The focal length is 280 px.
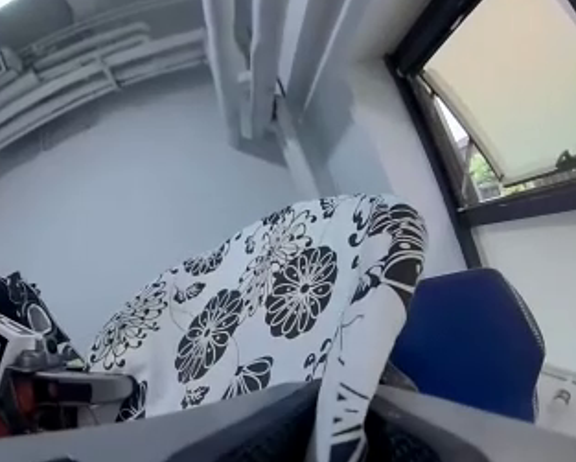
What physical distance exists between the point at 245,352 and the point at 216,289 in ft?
0.29

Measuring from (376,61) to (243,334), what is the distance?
1.40m

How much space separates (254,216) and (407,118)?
46.59 inches

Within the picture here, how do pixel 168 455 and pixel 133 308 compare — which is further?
pixel 133 308

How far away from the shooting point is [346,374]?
0.276 feet

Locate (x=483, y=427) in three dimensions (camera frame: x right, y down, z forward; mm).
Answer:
(51, 54, 54)

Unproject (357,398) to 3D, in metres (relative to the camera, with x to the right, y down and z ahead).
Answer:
(0.021, 0.053, 0.078)

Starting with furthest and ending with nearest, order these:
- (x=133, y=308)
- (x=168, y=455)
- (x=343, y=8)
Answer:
(x=343, y=8), (x=133, y=308), (x=168, y=455)

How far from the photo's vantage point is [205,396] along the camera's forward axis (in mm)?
203

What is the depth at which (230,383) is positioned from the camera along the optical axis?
0.19 metres

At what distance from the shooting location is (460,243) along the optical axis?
1.15 metres

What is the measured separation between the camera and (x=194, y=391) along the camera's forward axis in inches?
8.49

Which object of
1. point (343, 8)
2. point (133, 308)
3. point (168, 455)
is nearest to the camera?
point (168, 455)

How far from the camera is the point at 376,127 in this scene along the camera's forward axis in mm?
1158

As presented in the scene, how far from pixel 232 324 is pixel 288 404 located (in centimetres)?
15.1

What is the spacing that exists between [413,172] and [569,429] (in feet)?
4.44

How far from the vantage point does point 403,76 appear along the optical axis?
1.15 metres

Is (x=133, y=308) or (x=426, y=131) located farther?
(x=426, y=131)

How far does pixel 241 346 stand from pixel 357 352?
13.7 centimetres

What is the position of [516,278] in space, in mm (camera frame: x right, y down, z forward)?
(1014, 215, 980)

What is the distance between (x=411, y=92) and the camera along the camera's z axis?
1154 millimetres

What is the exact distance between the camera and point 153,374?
25.6 centimetres
